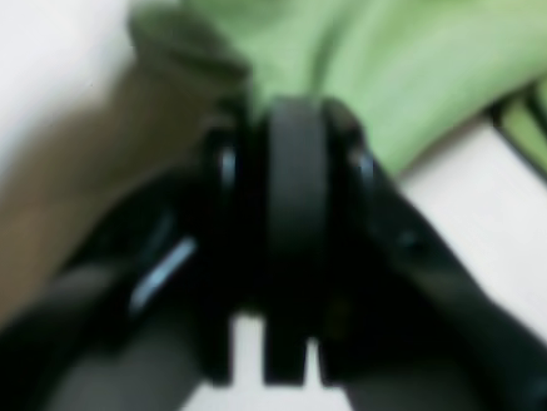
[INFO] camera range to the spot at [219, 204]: 0.095 meters
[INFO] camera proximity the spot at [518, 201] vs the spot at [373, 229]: the spot at [373, 229]
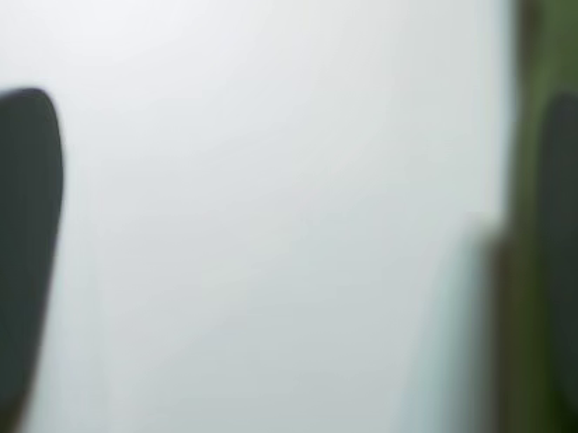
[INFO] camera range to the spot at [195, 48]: 0.124 meters
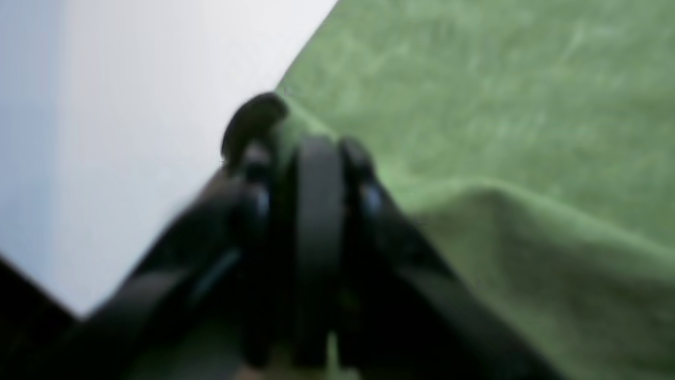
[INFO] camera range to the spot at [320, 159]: 0.108 meters
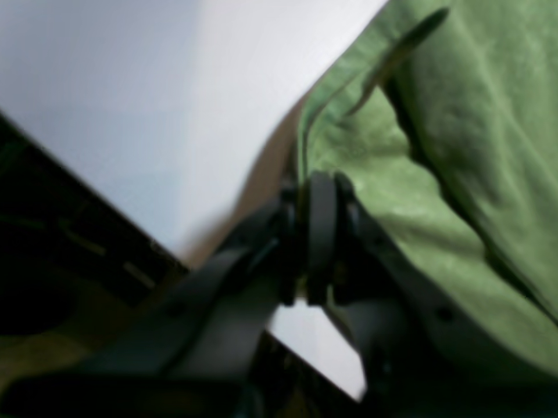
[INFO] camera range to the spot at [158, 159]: 0.125 meters
